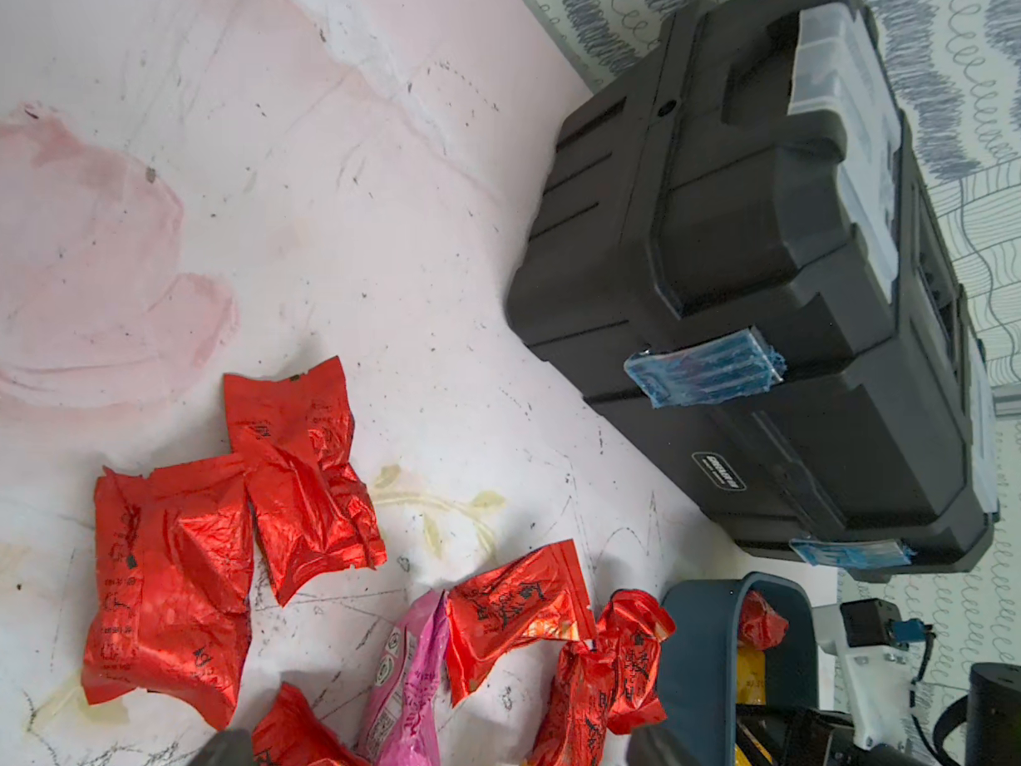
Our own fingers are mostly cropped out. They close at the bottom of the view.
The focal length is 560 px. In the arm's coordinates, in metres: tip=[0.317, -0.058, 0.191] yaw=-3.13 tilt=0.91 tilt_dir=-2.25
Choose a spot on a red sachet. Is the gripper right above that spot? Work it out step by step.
Red sachet: pixel (170, 627)
Spot straight below the gripper: (196, 656)
Error right in the image ~ -0.009 m
Error up in the image ~ 0.010 m
Image right, in the arm's axes = (cos(yaw), sin(yaw)) = (cos(-3.13), sin(-3.13)) = (-1.000, -0.012)
Image up, in the arm's axes = (-sin(yaw), cos(yaw)) = (0.012, -1.000)
Move = error right * image right + error up * image up = -0.009 * (-1.000, -0.012) + 0.010 * (0.012, -1.000) = (0.009, -0.010) m
Target = tip + move = (0.317, -0.058) + (0.009, -0.010) = (0.326, -0.068) m
Distance to move = sqrt(0.009**2 + (-0.010)**2) = 0.013 m
Lined up (within 0.02 m)? 0.013 < 0.02, so yes
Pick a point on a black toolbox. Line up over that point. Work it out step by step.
Black toolbox: pixel (697, 235)
Spot straight below the gripper: (196, 656)
Error right in the image ~ 0.180 m
Error up in the image ~ 0.169 m
Image right, in the arm's axes = (cos(yaw), sin(yaw)) = (cos(-3.13), sin(-3.13)) = (-1.000, -0.012)
Image up, in the arm's axes = (-sin(yaw), cos(yaw)) = (0.012, -1.000)
Move = error right * image right + error up * image up = 0.180 * (-1.000, -0.012) + 0.169 * (0.012, -1.000) = (-0.178, -0.171) m
Target = tip + move = (0.317, -0.058) + (-0.178, -0.171) = (0.139, -0.229) m
Distance to move = sqrt((-0.178)**2 + (-0.171)**2) = 0.247 m
Lined up before moving (within 0.02 m)? 0.247 >= 0.02, so no
